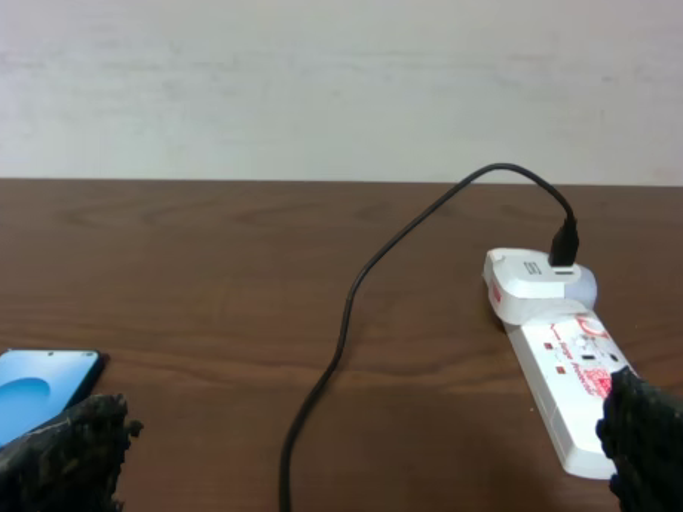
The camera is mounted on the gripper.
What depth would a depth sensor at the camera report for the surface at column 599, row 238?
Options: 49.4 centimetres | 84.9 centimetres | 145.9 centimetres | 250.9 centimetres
49.4 centimetres
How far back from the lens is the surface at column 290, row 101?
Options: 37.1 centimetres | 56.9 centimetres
56.9 centimetres
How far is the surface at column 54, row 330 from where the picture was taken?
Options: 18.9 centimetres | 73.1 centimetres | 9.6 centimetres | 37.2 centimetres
37.2 centimetres
